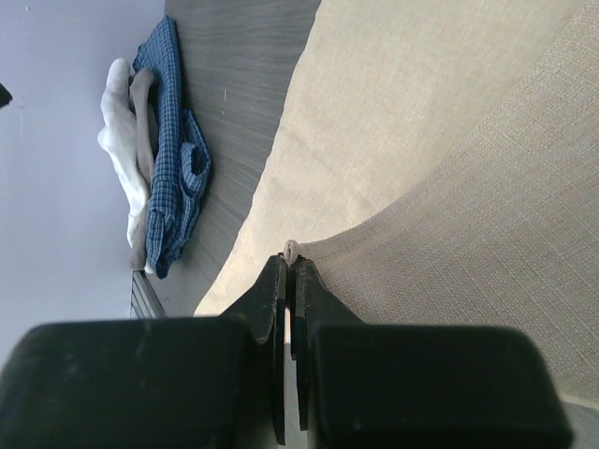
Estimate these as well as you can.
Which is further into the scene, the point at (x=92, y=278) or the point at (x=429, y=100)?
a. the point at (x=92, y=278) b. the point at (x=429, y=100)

a.

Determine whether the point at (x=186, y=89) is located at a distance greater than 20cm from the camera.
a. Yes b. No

a.

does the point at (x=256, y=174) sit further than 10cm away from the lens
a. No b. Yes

b.

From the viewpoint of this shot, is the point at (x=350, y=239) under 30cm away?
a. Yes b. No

a.

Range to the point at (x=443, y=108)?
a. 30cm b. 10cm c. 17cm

c.

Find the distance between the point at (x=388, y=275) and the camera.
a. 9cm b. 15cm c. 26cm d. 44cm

b.

